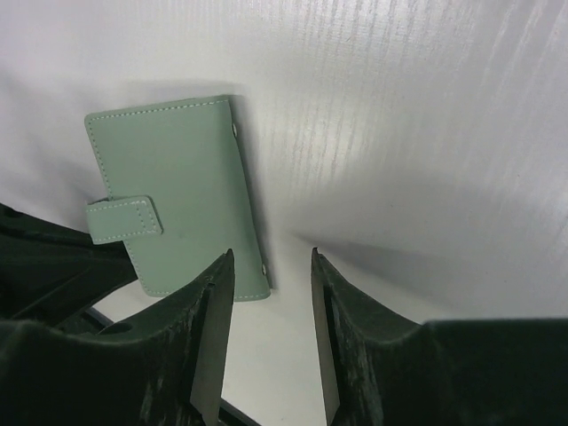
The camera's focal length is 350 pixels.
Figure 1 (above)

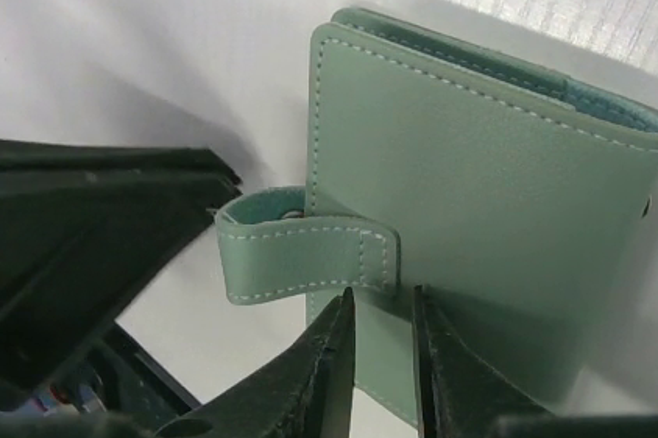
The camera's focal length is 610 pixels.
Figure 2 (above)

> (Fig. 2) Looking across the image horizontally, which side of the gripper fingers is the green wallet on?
Right.
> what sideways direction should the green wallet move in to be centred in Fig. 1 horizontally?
Right.
